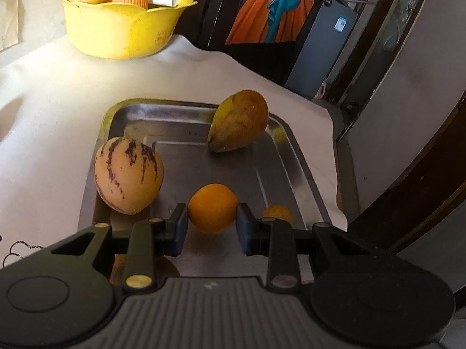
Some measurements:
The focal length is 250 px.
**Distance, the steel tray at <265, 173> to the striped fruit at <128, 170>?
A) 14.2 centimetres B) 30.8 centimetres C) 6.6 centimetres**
A

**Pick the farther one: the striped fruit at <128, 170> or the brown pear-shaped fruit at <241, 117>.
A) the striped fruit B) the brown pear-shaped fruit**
B

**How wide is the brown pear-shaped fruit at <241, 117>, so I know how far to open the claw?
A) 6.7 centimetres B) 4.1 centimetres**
A

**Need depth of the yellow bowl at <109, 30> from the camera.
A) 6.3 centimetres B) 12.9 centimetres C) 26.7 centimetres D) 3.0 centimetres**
C

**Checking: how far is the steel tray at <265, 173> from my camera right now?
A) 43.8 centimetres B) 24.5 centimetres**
B

